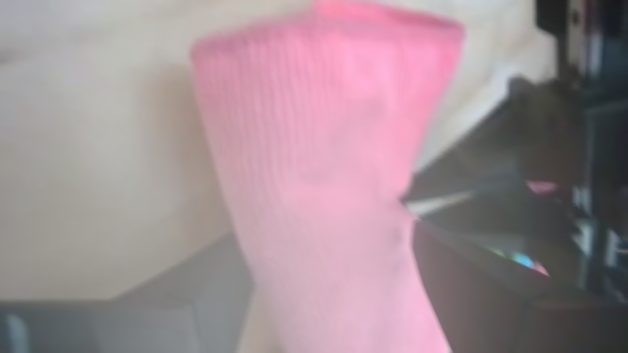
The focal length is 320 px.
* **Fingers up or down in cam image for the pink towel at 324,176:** Up
